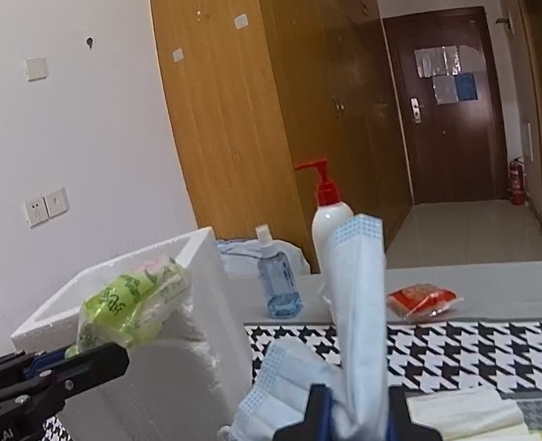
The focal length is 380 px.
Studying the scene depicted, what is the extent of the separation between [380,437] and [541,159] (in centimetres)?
290.8

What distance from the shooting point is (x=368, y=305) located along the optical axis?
0.350 feet

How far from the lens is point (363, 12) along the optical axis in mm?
2866

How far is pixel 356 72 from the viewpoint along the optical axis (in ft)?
8.159

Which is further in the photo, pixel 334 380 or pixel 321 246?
pixel 321 246

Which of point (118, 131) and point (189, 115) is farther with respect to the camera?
point (189, 115)

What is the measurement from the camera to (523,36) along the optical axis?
2.117m

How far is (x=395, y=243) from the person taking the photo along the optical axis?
2828 mm

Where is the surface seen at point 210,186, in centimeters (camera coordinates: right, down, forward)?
(-28.9, -16.8, 178.2)

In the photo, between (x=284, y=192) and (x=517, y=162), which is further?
(x=517, y=162)

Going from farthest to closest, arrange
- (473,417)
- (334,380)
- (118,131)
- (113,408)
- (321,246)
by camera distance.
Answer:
(118,131) > (321,246) > (113,408) > (473,417) > (334,380)

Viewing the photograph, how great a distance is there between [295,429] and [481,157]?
392.2cm

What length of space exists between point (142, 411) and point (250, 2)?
5.177 feet

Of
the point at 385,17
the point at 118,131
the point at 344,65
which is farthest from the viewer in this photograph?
the point at 385,17

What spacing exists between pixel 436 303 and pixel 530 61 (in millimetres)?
2631

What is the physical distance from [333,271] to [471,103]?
3.850 metres

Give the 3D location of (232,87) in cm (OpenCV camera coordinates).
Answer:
(-18.8, -58.2, 157.2)

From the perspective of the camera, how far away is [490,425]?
199mm

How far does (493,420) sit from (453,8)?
3.992 m

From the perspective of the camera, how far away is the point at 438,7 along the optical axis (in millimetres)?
3115

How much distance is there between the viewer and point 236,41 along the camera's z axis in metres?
1.501

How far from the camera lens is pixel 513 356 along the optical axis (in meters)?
0.286

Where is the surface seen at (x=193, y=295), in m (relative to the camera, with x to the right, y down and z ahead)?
(-0.059, 0.053, 0.272)
